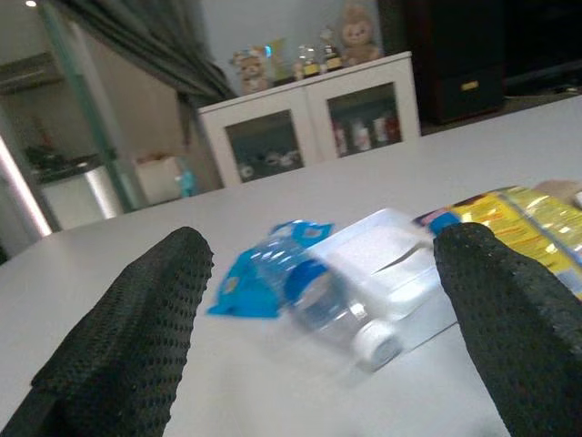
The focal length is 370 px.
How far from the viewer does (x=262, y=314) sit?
1.103 ft

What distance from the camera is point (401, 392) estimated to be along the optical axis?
224mm

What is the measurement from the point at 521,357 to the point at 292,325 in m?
0.260

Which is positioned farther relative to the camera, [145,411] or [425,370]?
[425,370]

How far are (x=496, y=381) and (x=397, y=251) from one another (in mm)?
251

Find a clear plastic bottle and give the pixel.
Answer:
[341,305]

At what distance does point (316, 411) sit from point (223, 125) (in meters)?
1.134

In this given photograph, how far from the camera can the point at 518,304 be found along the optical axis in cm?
6.9

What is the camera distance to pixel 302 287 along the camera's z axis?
0.969 ft

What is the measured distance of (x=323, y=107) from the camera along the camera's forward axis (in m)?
1.241

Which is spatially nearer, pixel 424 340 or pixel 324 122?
pixel 424 340

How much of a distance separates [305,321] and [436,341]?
99mm

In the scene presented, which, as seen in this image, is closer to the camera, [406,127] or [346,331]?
[346,331]

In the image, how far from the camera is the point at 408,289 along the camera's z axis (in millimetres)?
275

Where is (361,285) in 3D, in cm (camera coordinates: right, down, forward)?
(5.6, 5.2, 29.3)

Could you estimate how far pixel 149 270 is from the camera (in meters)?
0.076

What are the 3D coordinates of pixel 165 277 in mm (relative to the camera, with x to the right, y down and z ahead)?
(-26, 12, 76)

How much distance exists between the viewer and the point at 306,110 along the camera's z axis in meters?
1.241
